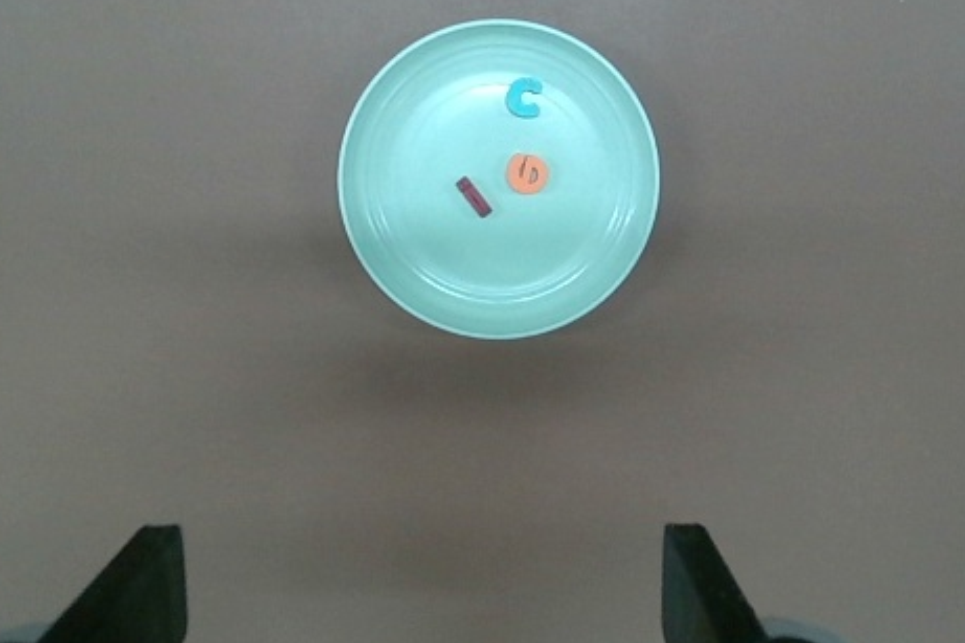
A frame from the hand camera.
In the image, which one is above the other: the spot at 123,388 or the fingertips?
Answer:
the spot at 123,388
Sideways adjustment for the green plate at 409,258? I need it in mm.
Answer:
left 34 millimetres
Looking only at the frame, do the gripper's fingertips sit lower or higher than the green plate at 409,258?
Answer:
lower
